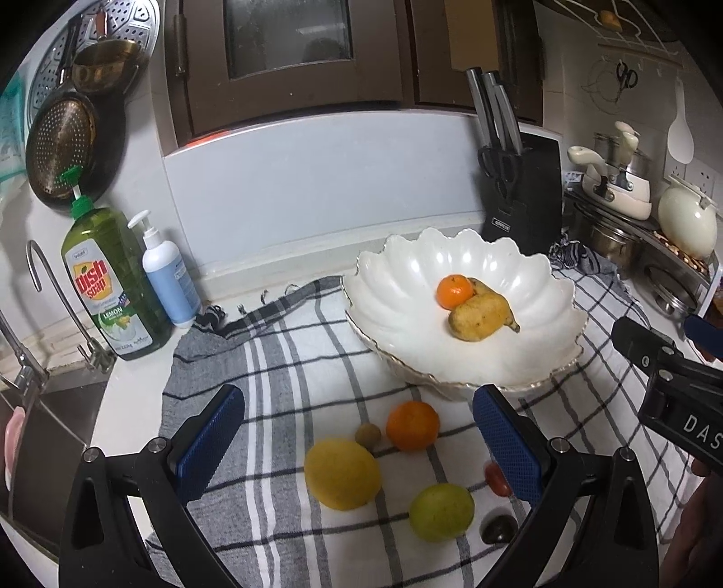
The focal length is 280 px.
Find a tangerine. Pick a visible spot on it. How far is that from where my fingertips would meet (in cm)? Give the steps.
Where the fingertips would meet: at (357, 379), depth ~ 13.1 cm
Tangerine: at (455, 292), depth ~ 32.7 cm
Ahead = object depth - fingertip depth = 32.7 - 13.1 = 19.6 cm
Right of the fingertips ~ 12.0 cm
Down from the fingertips ~ -5.3 cm
Straight-line distance = sqrt(ahead**2 + right**2 + down**2) = sqrt(19.6**2 + 12.0**2 + (-5.3)**2) = 23.6 cm
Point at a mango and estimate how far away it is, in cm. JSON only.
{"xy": [480, 315], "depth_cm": 27.9}
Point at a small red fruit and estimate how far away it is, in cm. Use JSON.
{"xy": [496, 480], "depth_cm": 17.2}
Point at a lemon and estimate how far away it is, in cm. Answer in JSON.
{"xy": [342, 473], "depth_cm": 16.3}
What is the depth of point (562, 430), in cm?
20.2
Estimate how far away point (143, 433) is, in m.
0.230
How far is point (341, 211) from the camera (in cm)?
41.9
